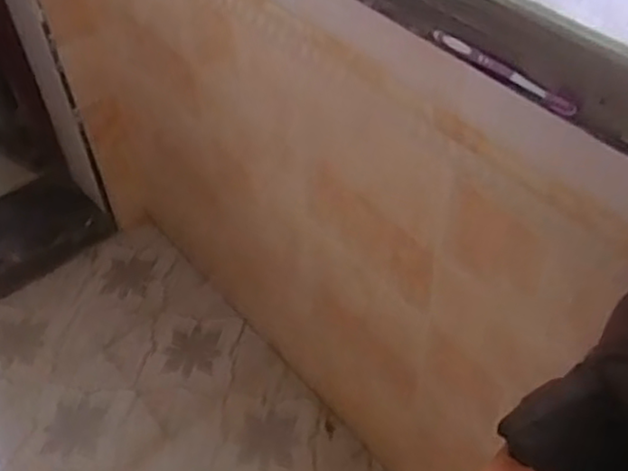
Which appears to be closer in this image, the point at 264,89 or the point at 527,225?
the point at 527,225

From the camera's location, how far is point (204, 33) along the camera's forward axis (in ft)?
3.614

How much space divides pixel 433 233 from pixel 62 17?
91.8 cm

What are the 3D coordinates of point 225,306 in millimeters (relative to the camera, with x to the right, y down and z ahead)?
(-201, 163, 1628)

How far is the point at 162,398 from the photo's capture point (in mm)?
1535

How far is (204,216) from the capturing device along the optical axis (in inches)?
59.11

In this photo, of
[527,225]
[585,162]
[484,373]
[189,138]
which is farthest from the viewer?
[189,138]

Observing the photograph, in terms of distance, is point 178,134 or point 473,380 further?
point 178,134

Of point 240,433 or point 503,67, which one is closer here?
point 503,67

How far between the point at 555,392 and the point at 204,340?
1271 mm

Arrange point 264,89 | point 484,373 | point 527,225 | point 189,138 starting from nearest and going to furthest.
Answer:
point 527,225
point 484,373
point 264,89
point 189,138

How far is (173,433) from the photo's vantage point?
5.045 ft

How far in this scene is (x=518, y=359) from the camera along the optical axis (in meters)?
0.893

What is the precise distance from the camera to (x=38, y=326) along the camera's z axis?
64.97 inches

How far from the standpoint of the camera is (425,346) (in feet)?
3.396

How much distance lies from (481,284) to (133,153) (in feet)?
3.154

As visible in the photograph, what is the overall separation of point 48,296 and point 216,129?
0.695 metres

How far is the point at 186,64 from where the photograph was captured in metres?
1.217

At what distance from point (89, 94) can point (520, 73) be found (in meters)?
1.113

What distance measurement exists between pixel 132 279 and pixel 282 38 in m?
0.968

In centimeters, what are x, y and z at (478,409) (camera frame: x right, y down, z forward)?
(23.9, 25.3, 100.8)

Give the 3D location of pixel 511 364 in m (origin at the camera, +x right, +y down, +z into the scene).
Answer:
(0.259, 0.170, 0.905)

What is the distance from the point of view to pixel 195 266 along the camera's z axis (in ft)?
5.593
